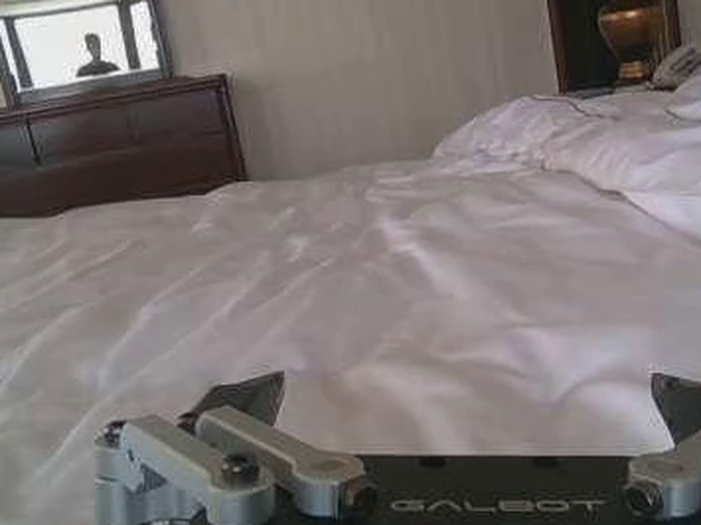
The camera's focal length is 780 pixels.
**is the point at (538, 131) more distant from the lens than the point at (303, 306)
(yes/no)**
Yes

**Pick the nearer of the point at (56, 117) and the point at (429, 450).**
The point at (429, 450) is in front.

**In terms of distance to the camera, which is greater: the point at (212, 216) or the point at (307, 188)?**
The point at (307, 188).

**If you measured straight from the point at (303, 306) to the point at (538, 131) with a ruler, what would you get?**
I'd say 87 cm.

**Range to the point at (545, 0)?**
359 cm or so.

